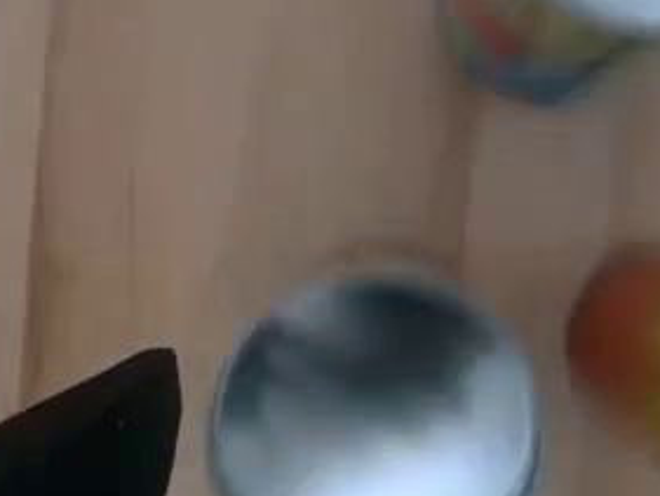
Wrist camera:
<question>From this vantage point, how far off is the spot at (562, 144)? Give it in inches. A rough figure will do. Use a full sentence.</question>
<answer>The range from the camera to the spot at (562, 144) is 9 inches.</answer>
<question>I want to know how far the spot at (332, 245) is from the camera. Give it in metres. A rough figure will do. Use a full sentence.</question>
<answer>The spot at (332, 245) is at a depth of 0.24 metres.</answer>
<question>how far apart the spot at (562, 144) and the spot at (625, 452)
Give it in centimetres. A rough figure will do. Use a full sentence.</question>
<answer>The vector from the spot at (562, 144) to the spot at (625, 452) has a length of 10 centimetres.</answer>
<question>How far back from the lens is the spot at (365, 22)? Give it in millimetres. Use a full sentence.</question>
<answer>The spot at (365, 22) sits 236 millimetres from the camera.</answer>
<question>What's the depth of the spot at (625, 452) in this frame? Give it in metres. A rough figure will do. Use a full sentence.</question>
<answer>In this image, the depth of the spot at (625, 452) is roughly 0.24 metres.</answer>
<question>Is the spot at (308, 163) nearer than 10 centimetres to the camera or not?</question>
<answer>No.</answer>
